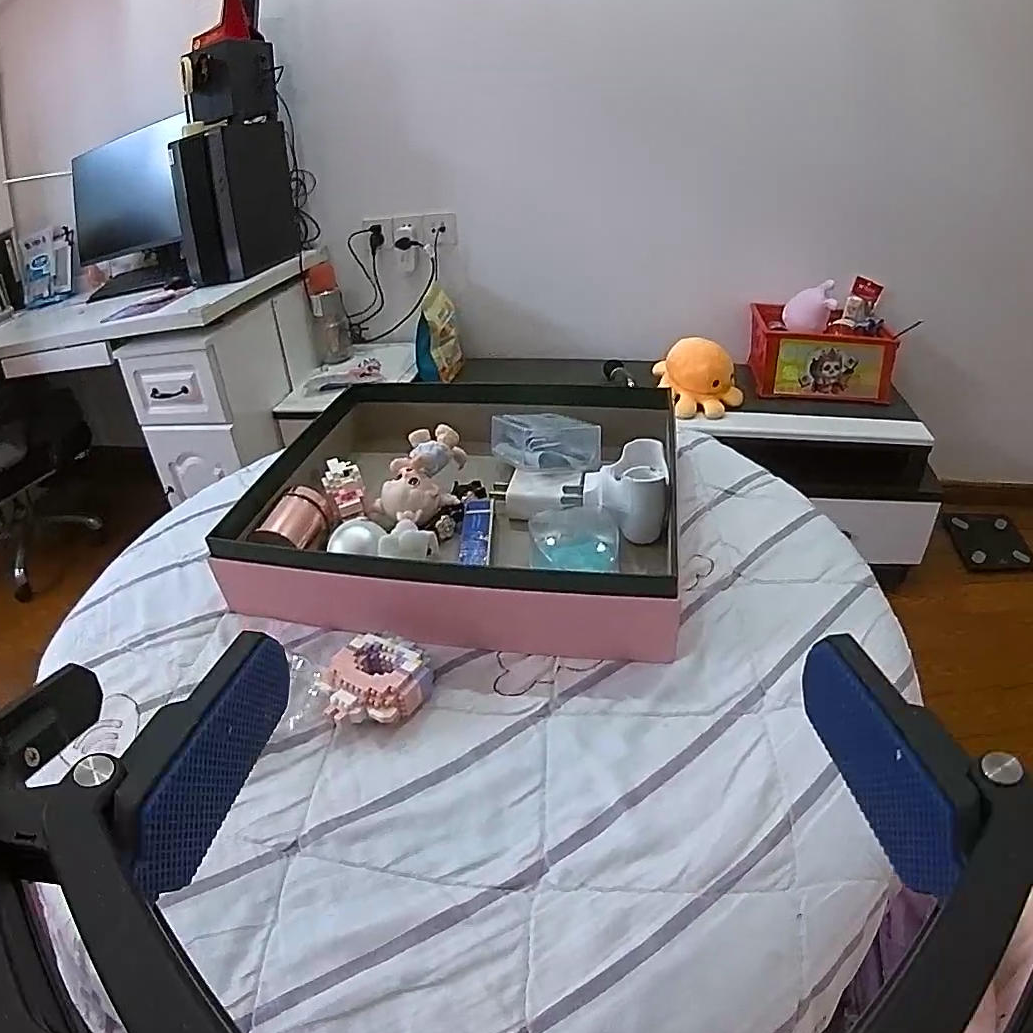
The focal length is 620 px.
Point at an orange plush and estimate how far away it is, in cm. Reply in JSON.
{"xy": [694, 369], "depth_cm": 124.1}
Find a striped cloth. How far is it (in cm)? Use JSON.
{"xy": [589, 870], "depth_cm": 21.5}
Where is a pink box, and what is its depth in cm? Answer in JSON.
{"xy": [505, 603], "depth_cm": 31.5}
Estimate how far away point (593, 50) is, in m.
1.19
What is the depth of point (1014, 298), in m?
1.27
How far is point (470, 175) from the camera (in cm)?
138.0
